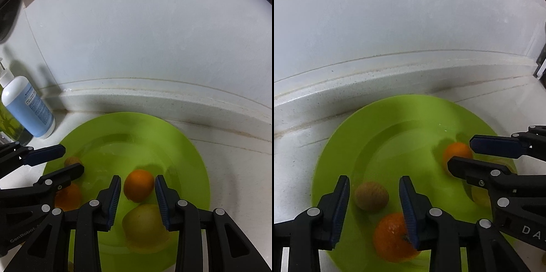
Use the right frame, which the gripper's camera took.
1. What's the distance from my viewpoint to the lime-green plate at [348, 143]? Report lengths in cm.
Around 15.5 cm.
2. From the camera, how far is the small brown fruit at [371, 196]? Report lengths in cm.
Around 12.7 cm.
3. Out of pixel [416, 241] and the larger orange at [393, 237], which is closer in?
Pixel [416, 241].
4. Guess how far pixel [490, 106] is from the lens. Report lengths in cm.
Around 26.8 cm.
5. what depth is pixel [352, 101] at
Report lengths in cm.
Around 18.7 cm.
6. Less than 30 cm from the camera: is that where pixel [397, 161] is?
Yes.
